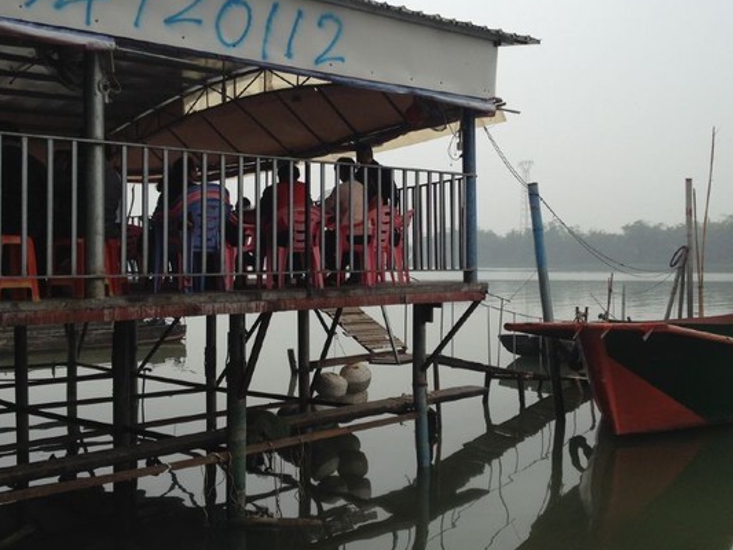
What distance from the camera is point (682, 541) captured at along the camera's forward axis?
7847 mm

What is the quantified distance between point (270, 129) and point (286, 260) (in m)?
2.80

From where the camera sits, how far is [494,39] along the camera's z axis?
8.02 metres

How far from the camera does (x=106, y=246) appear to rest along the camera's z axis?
635 centimetres

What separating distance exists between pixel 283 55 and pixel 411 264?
7.42 ft

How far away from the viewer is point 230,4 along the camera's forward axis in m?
6.38

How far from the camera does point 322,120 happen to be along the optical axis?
9.15 meters

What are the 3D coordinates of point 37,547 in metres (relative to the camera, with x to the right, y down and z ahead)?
(-2.81, 2.34, 7.20)

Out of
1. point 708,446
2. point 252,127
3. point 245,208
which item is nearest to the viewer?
point 245,208

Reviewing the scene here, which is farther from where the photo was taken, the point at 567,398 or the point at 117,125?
the point at 567,398

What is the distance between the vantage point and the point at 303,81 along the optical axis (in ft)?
27.2

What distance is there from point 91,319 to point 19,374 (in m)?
3.96

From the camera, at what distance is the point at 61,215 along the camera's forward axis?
621 centimetres

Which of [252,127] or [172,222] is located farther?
[252,127]

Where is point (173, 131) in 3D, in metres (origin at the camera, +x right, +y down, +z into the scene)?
(-2.29, -1.71, 9.78)

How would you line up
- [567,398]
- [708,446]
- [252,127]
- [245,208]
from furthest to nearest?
[567,398], [708,446], [252,127], [245,208]

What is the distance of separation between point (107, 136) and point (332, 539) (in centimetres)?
572

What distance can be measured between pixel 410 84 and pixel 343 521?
14.5 ft

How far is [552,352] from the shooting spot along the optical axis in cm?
1350

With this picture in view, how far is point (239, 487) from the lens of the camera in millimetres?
7472

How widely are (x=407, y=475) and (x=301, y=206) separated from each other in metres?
4.52

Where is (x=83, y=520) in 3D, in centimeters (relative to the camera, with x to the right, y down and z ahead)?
(-271, 235, 801)

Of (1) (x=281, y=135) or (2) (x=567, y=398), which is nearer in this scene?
(1) (x=281, y=135)
